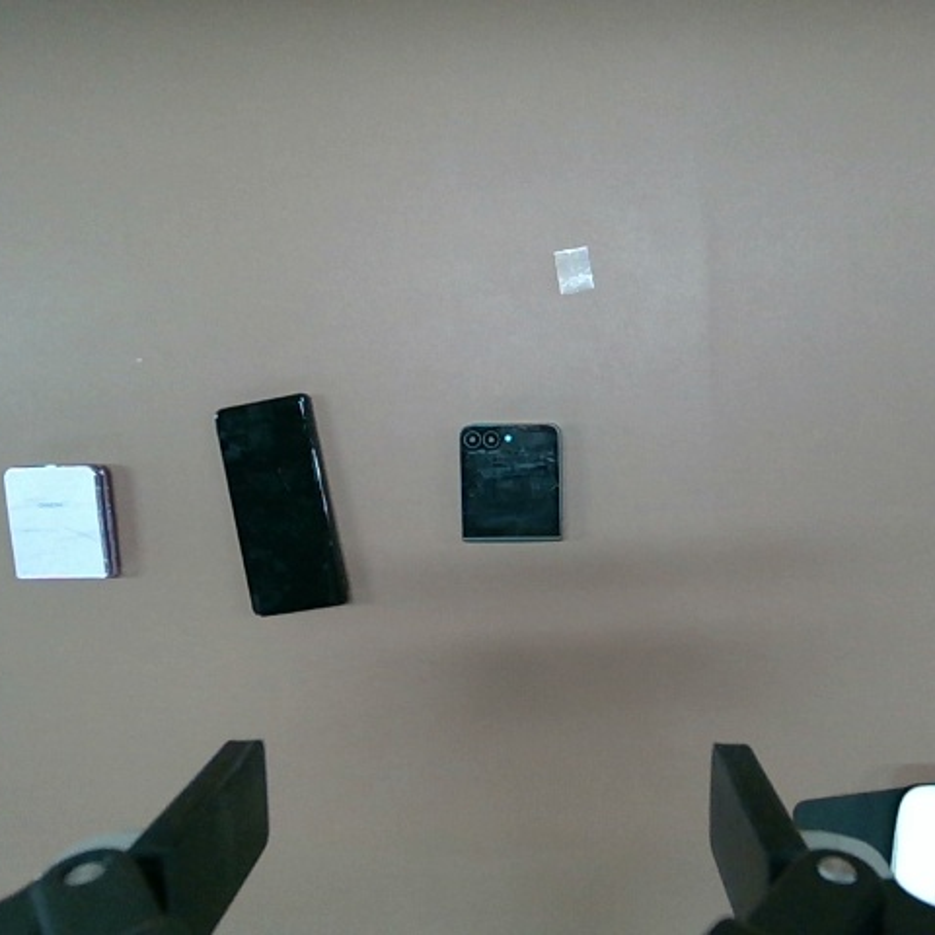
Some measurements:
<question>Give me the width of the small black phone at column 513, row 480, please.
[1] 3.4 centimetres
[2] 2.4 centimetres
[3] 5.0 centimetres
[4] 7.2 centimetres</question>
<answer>[4]</answer>
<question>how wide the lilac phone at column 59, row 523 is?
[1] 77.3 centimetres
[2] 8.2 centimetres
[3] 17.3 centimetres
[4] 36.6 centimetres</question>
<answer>[2]</answer>
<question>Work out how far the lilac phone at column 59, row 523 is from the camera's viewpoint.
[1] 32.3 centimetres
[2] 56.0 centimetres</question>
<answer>[2]</answer>
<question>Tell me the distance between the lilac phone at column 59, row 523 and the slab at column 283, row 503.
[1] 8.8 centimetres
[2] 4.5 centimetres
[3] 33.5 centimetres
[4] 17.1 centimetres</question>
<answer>[4]</answer>
